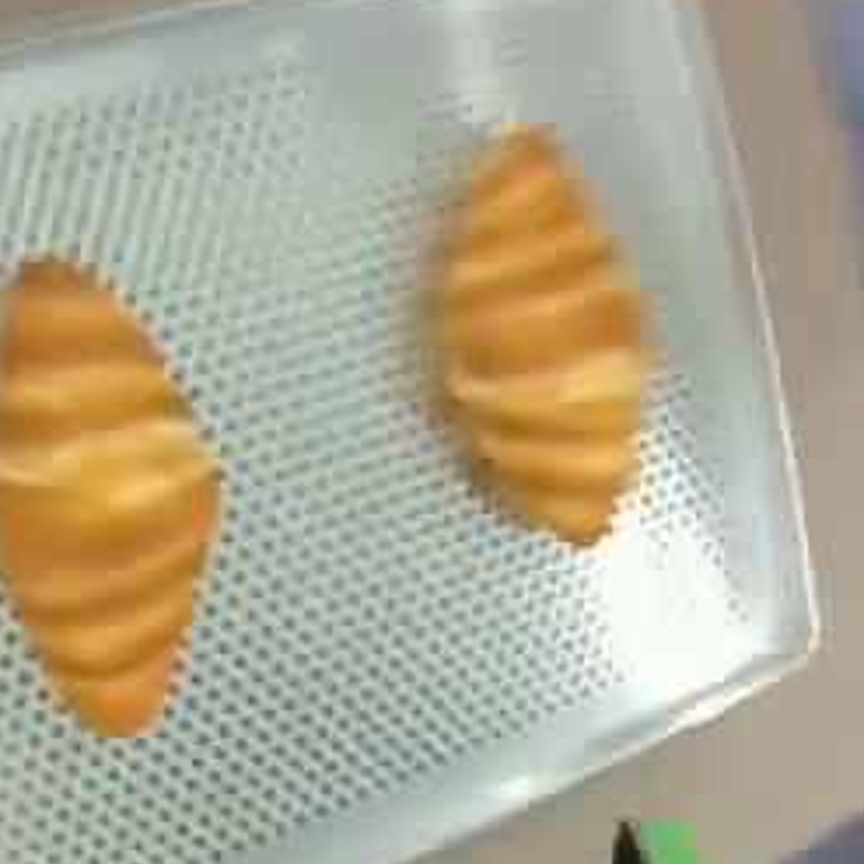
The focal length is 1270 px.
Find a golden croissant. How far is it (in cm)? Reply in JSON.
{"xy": [96, 459], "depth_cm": 35.4}
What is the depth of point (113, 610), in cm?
36.5
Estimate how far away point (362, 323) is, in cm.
42.6
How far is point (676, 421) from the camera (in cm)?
47.4
